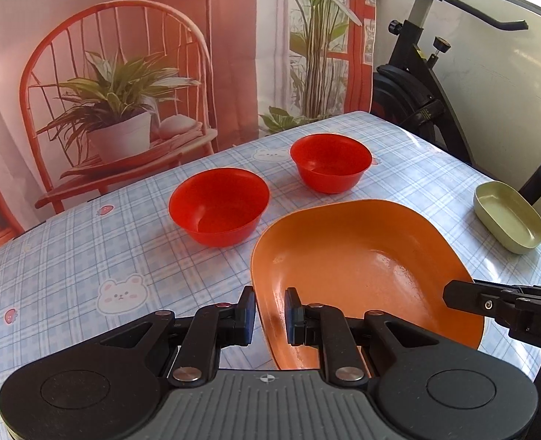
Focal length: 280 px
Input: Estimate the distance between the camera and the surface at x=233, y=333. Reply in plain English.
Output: The scene depth at the surface at x=233, y=333 is 9.3 centimeters.
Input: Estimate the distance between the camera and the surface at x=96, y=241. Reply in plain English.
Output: The scene depth at the surface at x=96, y=241 is 31.1 centimeters.
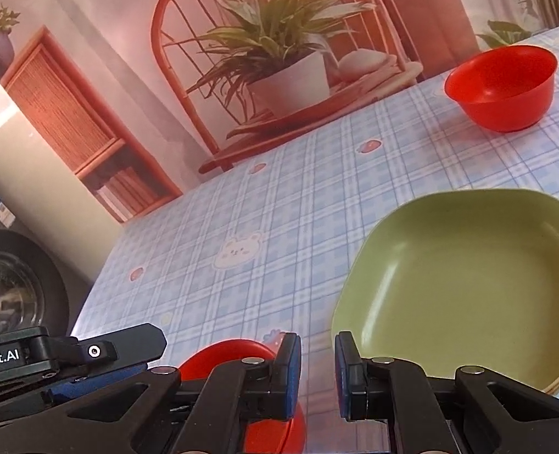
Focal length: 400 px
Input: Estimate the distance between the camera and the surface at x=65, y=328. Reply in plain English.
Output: The scene depth at the surface at x=65, y=328 is 135.1 centimeters.
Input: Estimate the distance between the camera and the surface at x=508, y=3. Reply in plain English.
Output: The scene depth at the surface at x=508, y=3 is 55.6 centimeters.
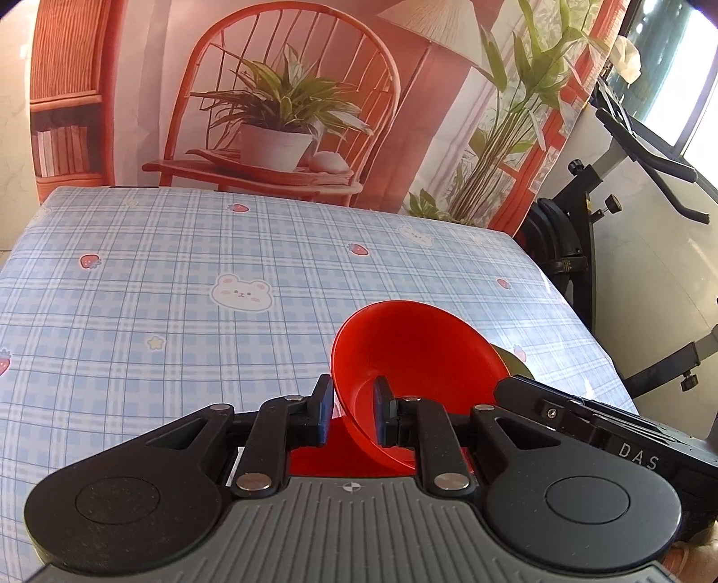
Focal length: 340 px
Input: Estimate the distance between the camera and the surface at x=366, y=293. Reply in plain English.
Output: The scene depth at the surface at x=366, y=293 is 39.1 centimeters.
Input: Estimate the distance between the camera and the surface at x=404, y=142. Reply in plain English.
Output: The scene depth at the surface at x=404, y=142 is 62.3 centimeters.
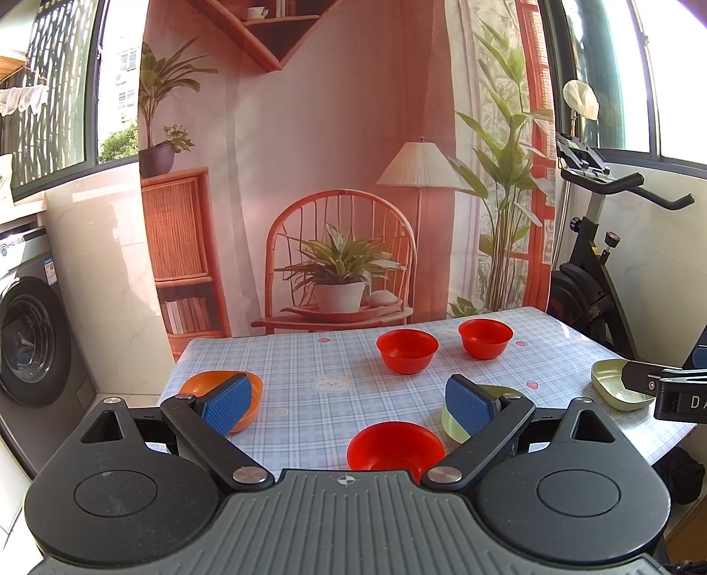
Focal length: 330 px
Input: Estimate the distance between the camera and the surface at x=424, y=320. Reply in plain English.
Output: The scene depth at the surface at x=424, y=320 is 95.5 centimeters.
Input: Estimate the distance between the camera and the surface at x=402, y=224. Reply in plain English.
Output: The scene depth at the surface at x=402, y=224 is 83.0 centimeters.
